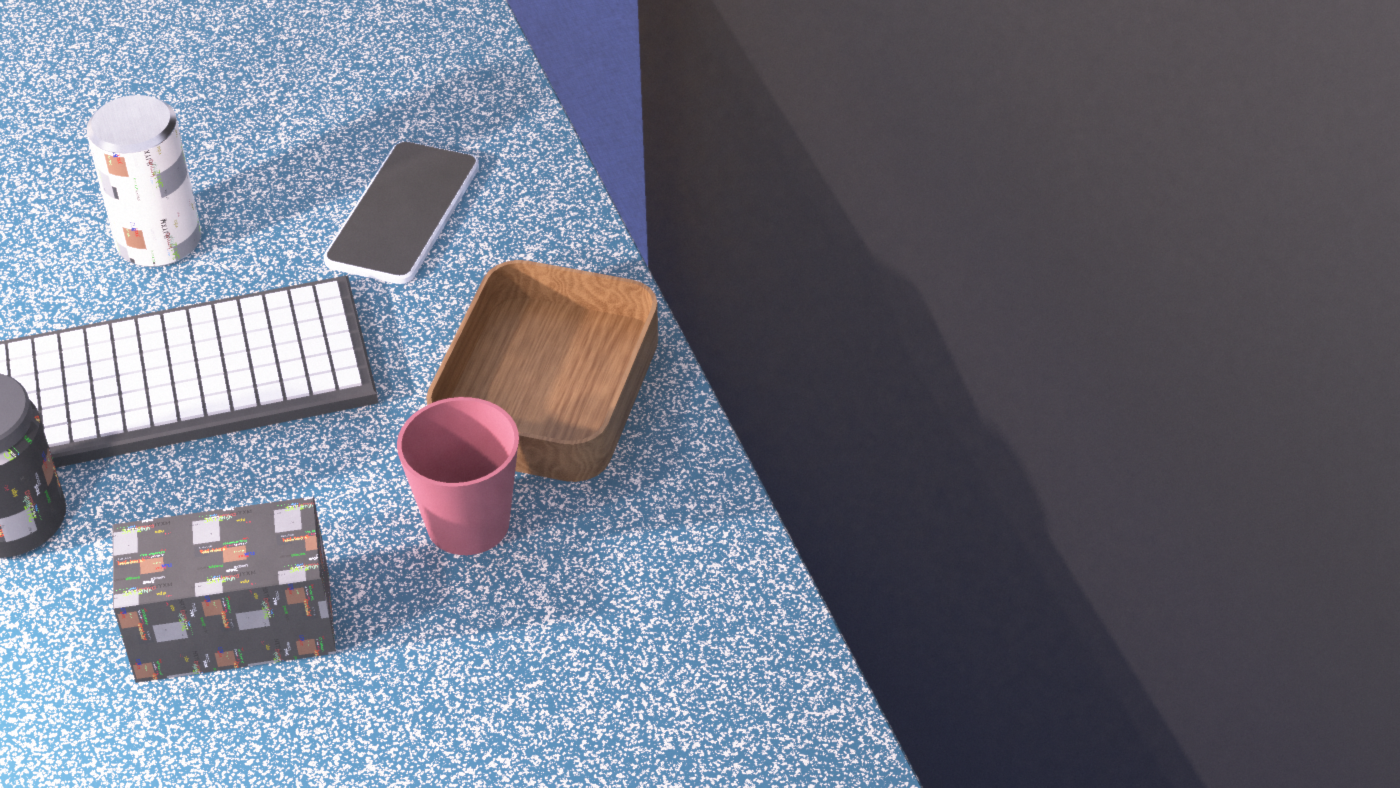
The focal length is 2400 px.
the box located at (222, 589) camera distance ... 1.5 m
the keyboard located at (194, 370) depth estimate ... 1.7 m
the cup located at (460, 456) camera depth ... 1.7 m
